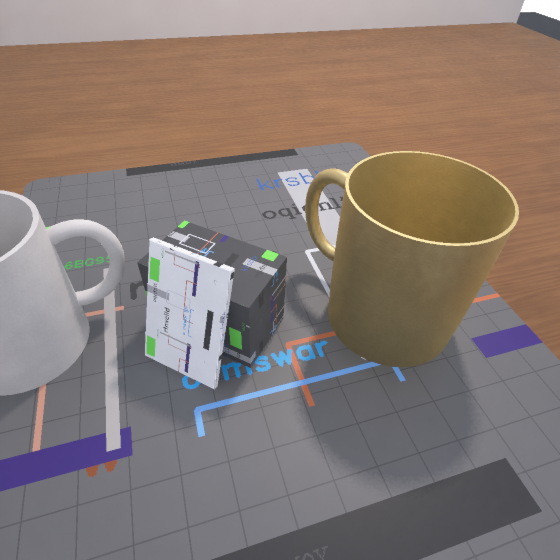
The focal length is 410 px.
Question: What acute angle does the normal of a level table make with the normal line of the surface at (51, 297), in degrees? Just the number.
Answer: 90

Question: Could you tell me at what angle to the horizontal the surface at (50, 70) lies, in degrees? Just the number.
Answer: 0

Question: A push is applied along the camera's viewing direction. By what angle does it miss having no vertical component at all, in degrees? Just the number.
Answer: 45

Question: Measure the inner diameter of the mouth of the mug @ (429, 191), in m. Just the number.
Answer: 0.09

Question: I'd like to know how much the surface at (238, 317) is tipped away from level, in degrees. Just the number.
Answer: 90

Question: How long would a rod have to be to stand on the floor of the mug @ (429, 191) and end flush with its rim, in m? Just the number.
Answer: 0.10

